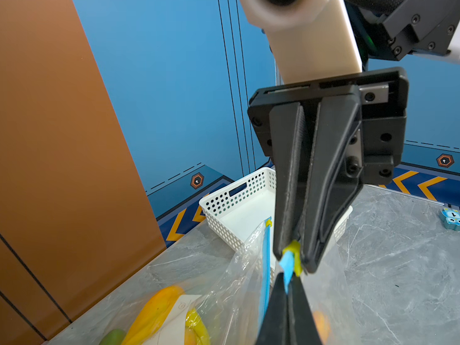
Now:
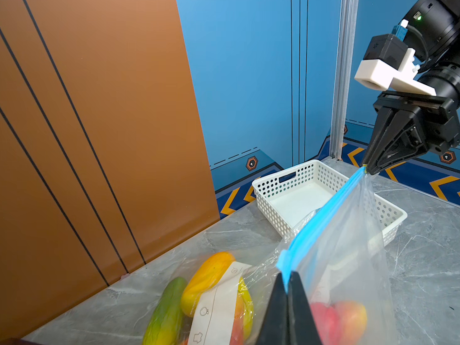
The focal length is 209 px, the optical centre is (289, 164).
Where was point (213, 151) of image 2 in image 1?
[147, 174]
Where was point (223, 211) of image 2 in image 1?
[169, 238]
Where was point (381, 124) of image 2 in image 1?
moved
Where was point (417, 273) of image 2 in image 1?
[367, 260]
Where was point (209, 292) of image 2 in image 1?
[151, 339]
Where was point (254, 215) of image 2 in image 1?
[205, 235]
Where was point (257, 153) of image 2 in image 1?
[202, 169]
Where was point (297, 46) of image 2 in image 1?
[232, 55]
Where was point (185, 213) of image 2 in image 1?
[119, 250]
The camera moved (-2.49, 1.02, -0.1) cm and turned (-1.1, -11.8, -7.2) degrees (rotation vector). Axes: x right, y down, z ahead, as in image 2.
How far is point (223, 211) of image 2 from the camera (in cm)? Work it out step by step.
Match in image 1: (169, 238)
Lens distortion: small, but non-square pixels can throw off triangulation
Estimated depth: about 63.9 cm
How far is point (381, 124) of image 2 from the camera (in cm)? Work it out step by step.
Match in image 1: it moved, so can't triangulate
Estimated depth: about 28.1 cm
